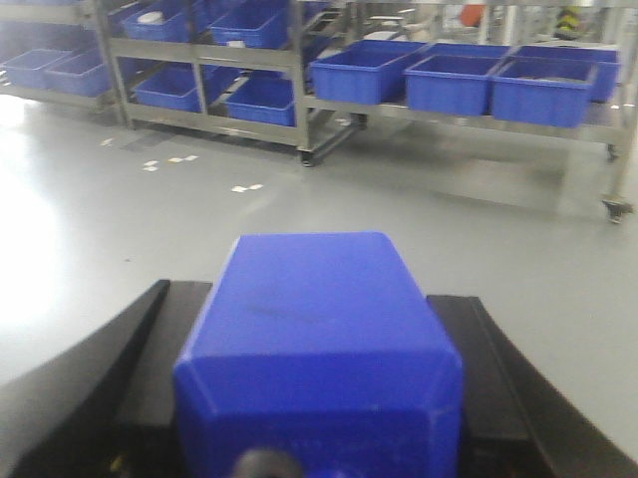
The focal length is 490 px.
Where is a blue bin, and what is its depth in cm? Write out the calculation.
Position in the image: (317, 358)
Endpoints: (180, 355), (458, 355)
Apparent span = 458 − 180 = 278 px
Real span ≈ 4.5 cm
Distance from the camera = focal length × real span / apparent span = 490 × 4.5 / 278 = 7.9 cm
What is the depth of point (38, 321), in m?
1.703
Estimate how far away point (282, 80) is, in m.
2.857
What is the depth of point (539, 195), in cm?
211.8
